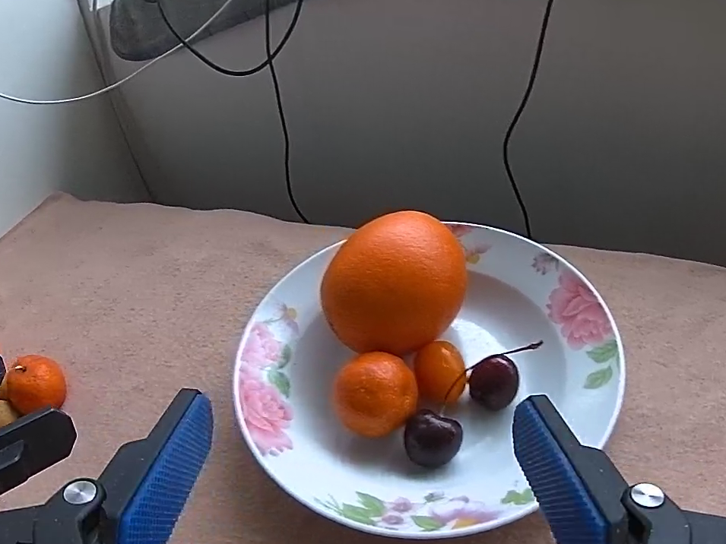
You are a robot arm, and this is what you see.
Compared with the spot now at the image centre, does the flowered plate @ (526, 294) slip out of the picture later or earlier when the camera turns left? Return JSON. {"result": "earlier"}
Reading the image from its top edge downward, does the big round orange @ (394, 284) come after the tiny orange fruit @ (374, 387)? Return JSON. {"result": "no"}
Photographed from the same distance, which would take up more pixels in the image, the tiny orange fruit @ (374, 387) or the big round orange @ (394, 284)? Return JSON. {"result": "the big round orange"}
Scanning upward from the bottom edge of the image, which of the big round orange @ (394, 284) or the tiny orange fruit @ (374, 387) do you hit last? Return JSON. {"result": "the big round orange"}
